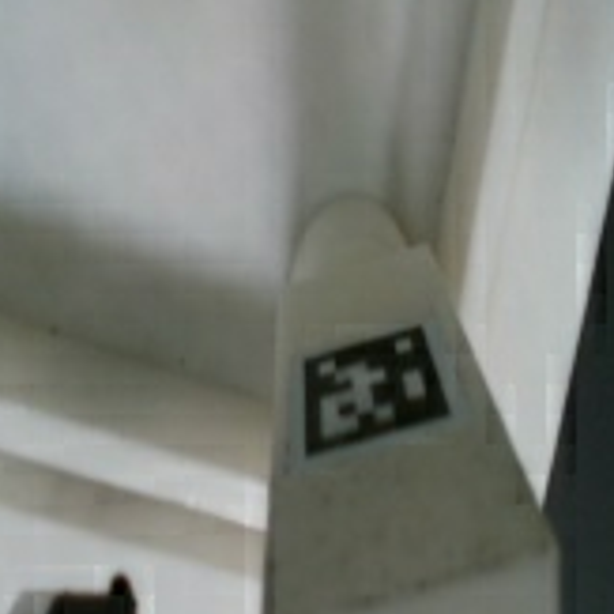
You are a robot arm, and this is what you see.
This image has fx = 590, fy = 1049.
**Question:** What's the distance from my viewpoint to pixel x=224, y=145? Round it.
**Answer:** I'd say 15 cm.

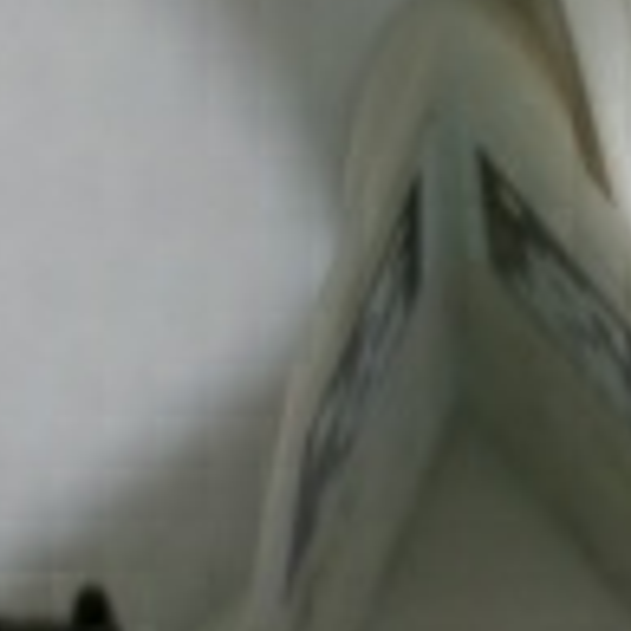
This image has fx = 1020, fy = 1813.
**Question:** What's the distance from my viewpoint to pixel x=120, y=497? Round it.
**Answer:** I'd say 17 cm.

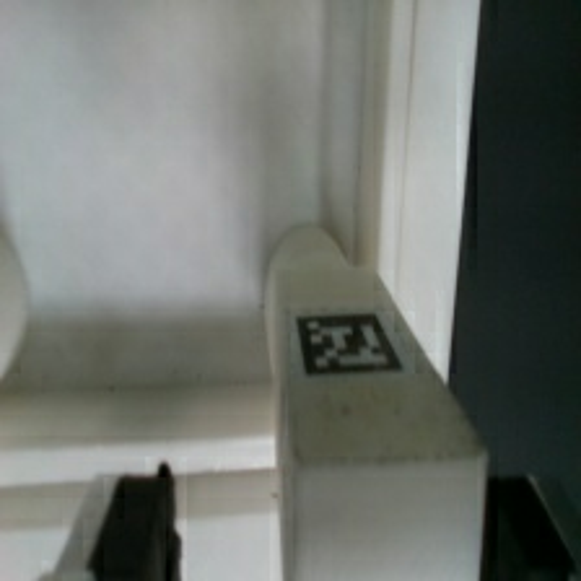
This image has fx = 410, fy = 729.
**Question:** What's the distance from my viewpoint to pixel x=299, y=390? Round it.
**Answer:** I'd say 8 cm.

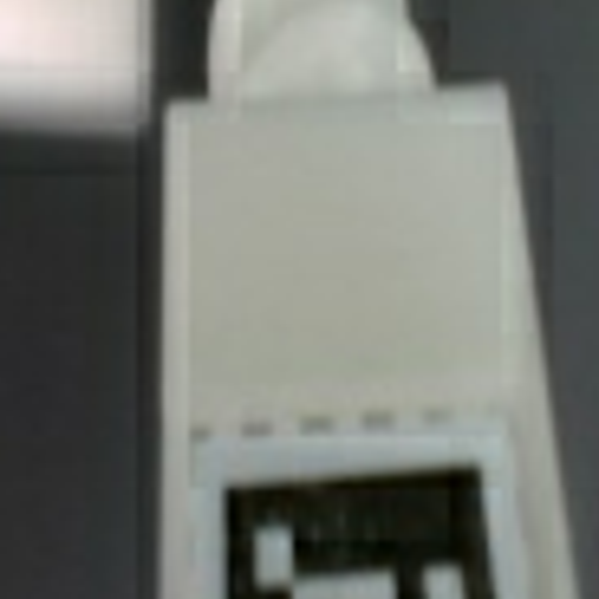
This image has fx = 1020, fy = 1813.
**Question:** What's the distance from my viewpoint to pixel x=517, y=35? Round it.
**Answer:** I'd say 18 cm.

